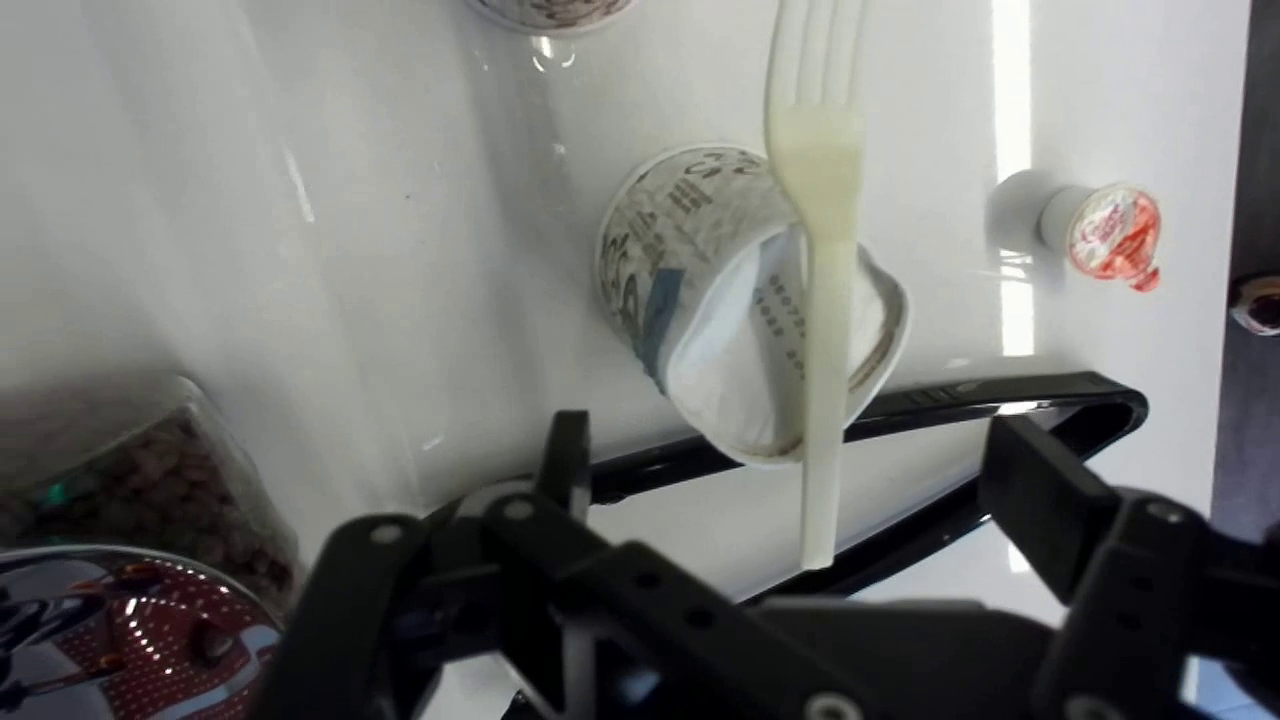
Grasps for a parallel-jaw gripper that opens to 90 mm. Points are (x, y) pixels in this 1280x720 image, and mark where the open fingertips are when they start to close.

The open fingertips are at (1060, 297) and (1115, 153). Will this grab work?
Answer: Yes

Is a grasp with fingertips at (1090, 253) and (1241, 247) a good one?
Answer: No

